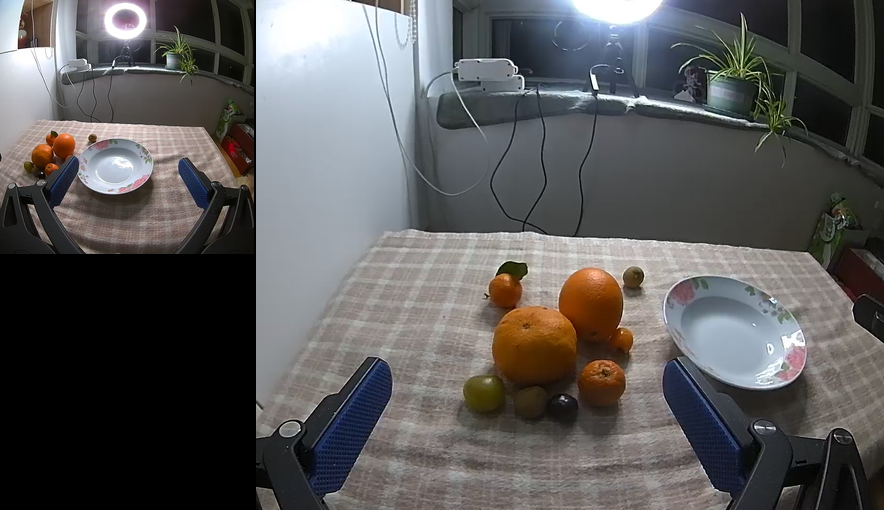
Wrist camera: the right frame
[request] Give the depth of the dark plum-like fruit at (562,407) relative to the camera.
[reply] 23.5 centimeters
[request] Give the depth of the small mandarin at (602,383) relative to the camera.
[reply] 24.3 centimeters
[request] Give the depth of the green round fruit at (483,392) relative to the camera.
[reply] 23.2 centimeters
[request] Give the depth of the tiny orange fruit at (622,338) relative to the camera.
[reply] 30.5 centimeters
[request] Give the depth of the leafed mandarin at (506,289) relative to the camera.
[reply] 34.3 centimeters
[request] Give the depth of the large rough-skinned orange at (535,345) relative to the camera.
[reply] 24.8 centimeters
